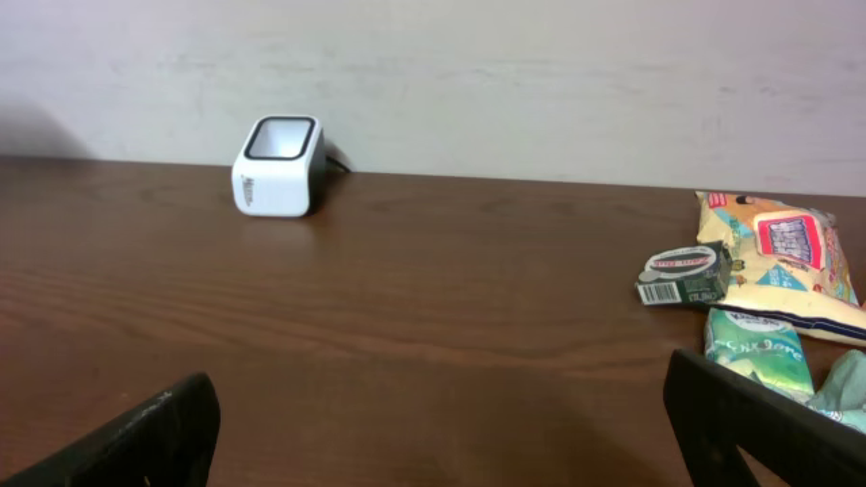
Operator: How far left or right of the fingertips is the barcode label at (656, 292)? In centimeters, please. Format: JSON Count left as positive.
Robot: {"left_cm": -18.7}
Operator: I'm aiming for the dark green shrink-wrapped box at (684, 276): left or right from here? Format: JSON
Robot: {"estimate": "right"}
Operator: what's the forward distance to the barcode label at (656, 292) from the fingertips along the gripper's pointing direction
In centimeters, please. Format: JSON
Robot: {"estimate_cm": 24.2}
